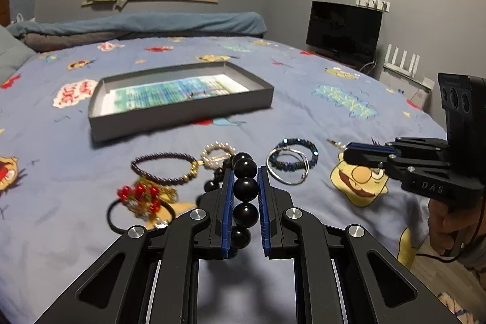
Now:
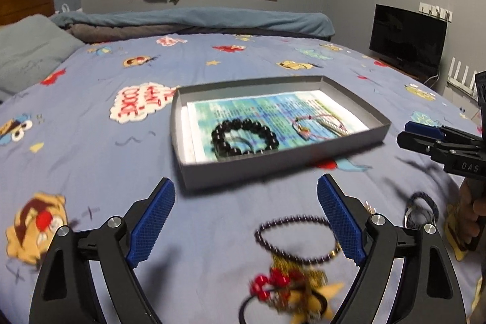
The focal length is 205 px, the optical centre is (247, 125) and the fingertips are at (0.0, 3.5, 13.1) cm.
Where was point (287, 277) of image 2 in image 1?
[145, 191]
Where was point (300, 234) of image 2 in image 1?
[165, 165]
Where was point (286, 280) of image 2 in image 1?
[144, 192]
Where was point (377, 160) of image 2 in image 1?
[256, 118]
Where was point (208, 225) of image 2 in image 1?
[103, 162]
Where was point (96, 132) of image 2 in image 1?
[41, 115]
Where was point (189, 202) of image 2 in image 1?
[96, 150]
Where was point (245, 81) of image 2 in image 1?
[156, 70]
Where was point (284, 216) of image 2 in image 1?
[155, 153]
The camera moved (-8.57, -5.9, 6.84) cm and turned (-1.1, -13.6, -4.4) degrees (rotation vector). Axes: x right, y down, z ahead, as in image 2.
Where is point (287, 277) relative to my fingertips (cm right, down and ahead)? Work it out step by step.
Same point in image 1: (145, 191)
Lens distortion: too large to triangulate
Depth by eye ≈ 11.2 cm
Right of the camera ≈ 2.8 cm
Down from the camera ≈ 10.6 cm
From the fingertips = (right, down, depth) - fingertips = (2.8, 10.6, 11.2) - (0.0, 3.5, 13.1) = (2.8, 7.1, -1.9) cm
Between the fingers? no
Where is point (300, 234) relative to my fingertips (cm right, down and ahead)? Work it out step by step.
Same point in image 1: (165, 165)
Lens distortion: too large to triangulate
Depth by eye ≈ 15.1 cm
Right of the camera ≈ 4.5 cm
Down from the camera ≈ 9.2 cm
From the fingertips = (right, down, depth) - fingertips = (4.5, 9.2, 15.1) - (0.0, 3.5, 13.1) = (4.5, 5.7, 2.0) cm
Between the fingers? no
